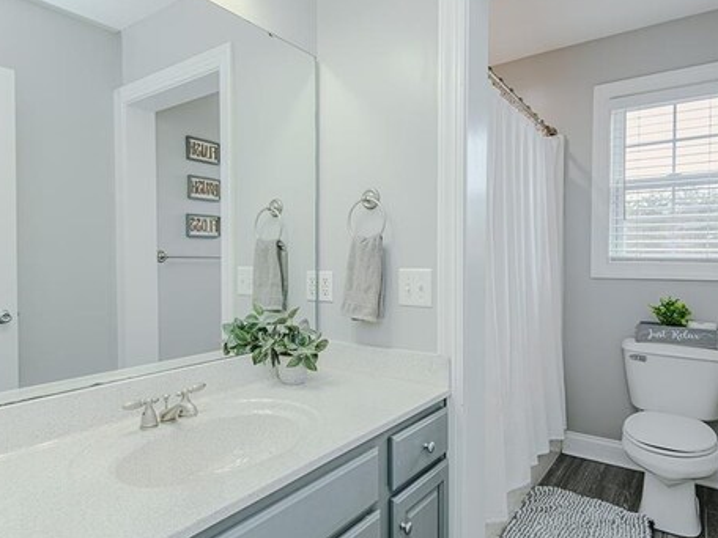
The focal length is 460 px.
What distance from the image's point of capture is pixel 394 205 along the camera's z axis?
1.50 m

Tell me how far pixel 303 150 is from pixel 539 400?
1735 millimetres

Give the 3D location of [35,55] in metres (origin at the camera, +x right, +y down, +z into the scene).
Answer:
(-0.72, -0.47, 1.02)

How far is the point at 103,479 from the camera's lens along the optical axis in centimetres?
81

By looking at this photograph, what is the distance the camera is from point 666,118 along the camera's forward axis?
8.33 ft

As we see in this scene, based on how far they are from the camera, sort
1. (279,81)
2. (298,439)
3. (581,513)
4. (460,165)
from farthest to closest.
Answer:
(581,513)
(279,81)
(460,165)
(298,439)

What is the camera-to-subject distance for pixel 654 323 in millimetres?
2475

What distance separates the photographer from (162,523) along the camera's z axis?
674 millimetres

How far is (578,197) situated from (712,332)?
983 mm

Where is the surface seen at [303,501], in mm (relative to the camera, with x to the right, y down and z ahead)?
(-107, 443, 874)

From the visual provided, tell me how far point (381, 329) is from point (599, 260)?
1.79 m

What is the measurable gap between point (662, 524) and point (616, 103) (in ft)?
7.17

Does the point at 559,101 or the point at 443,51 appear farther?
the point at 559,101

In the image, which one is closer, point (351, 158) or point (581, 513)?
point (351, 158)

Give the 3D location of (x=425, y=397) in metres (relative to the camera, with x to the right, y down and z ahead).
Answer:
(0.19, 0.37, 1.31)

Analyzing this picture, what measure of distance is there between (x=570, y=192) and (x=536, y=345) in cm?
102

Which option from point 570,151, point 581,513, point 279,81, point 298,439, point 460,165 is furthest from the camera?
point 570,151

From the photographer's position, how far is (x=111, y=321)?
1153mm

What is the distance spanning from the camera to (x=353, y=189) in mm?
1597

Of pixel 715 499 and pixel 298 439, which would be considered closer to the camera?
pixel 298 439

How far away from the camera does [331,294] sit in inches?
65.6

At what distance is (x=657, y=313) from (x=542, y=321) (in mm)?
620

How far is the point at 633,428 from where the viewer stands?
84.0 inches
